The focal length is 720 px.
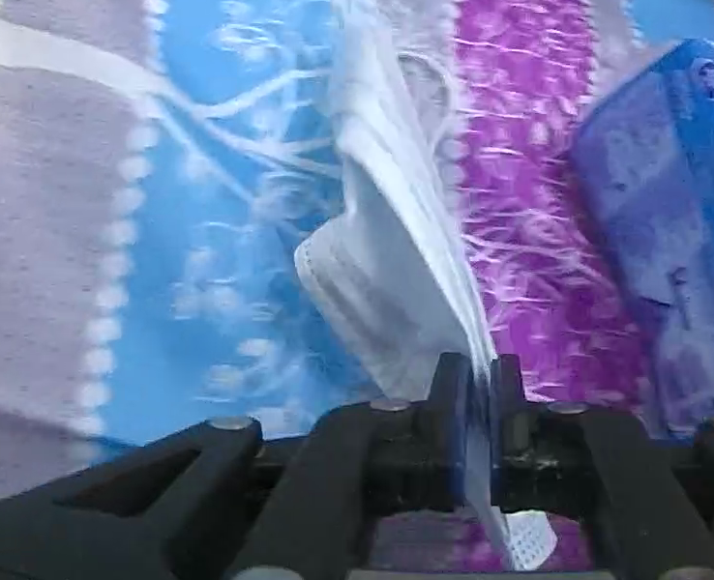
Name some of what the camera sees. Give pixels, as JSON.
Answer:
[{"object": "white pleated face mask", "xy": [387, 196]}]

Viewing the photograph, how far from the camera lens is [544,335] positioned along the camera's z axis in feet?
0.845

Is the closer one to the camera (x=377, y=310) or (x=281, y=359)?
(x=377, y=310)

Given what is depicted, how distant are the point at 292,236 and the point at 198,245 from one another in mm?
33

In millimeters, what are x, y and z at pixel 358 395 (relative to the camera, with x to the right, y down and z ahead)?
(0, 31, 215)

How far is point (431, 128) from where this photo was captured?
26.1 cm

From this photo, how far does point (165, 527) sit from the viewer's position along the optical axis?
2.99 inches

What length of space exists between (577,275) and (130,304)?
0.531 ft

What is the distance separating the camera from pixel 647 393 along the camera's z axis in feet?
0.870

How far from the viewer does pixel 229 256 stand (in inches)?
8.25

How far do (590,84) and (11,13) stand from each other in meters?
0.251

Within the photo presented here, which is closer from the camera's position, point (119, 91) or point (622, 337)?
point (119, 91)

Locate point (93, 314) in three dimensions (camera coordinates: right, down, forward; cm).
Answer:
(-7.4, 0.8, 19.3)

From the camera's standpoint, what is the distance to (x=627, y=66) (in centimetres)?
33.6

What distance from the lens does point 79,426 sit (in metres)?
0.187

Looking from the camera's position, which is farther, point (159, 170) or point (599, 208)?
point (599, 208)

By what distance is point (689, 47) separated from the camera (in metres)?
0.212

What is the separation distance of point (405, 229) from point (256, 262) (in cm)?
7.1
